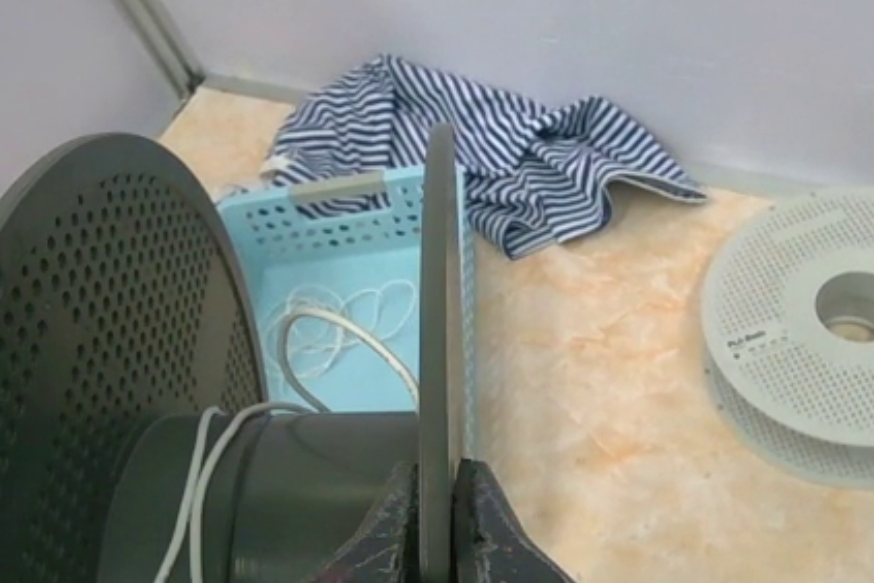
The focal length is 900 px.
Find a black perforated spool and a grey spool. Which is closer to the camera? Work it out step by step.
Black perforated spool: pixel (89, 338), depth ≈ 15.1 cm
Grey spool: pixel (868, 311), depth ≈ 58.6 cm
Depths: 15.1 < 58.6
Answer: black perforated spool
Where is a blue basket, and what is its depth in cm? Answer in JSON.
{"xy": [346, 253], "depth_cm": 76.8}
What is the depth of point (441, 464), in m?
0.123
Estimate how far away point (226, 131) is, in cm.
90.6
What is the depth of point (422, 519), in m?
0.116
